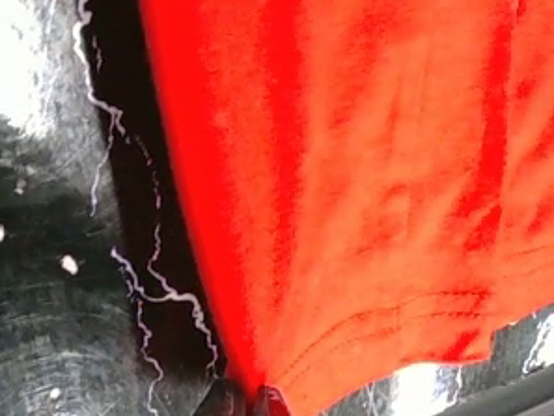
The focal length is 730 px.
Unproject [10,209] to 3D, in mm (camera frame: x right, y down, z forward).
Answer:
(-49, 0, 132)

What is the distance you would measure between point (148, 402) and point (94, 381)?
1.6 cm

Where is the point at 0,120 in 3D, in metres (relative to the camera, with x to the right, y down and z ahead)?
(-0.047, -0.015, 0.126)

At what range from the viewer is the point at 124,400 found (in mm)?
161

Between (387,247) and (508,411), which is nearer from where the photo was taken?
(387,247)

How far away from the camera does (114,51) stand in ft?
0.44

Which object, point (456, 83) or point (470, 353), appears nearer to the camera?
point (456, 83)

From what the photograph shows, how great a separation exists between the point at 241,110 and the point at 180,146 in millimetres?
15

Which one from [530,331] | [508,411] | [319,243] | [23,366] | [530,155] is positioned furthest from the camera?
[508,411]

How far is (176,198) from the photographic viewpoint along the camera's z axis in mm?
150

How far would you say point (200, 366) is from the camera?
0.556 feet

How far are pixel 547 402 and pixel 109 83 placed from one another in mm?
218

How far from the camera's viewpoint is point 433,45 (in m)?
0.17

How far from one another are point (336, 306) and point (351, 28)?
0.211ft

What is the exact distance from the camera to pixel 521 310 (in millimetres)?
221

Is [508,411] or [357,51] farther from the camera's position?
[508,411]

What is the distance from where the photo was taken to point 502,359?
236 mm

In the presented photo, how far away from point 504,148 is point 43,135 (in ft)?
0.37

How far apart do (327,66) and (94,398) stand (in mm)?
87

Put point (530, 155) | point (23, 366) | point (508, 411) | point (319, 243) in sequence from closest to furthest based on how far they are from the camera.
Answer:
1. point (23, 366)
2. point (319, 243)
3. point (530, 155)
4. point (508, 411)

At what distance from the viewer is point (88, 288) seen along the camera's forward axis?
0.15m

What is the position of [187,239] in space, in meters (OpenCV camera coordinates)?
(-0.019, 0.007, 0.155)

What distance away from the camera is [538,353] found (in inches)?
9.69
